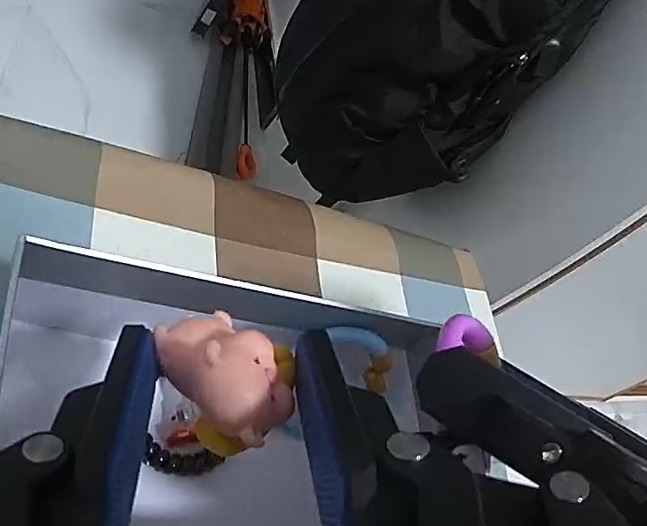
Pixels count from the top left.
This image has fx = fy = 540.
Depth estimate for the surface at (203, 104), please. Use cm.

Roughly 94.1 centimeters.

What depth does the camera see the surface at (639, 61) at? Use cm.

Roughly 39.9 centimeters.

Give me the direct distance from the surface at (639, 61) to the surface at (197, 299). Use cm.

Roughly 43.2 centimeters.

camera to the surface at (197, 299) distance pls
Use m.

Roughly 0.188 meters.

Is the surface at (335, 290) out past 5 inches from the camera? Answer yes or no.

Yes.

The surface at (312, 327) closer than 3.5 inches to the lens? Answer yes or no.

No.

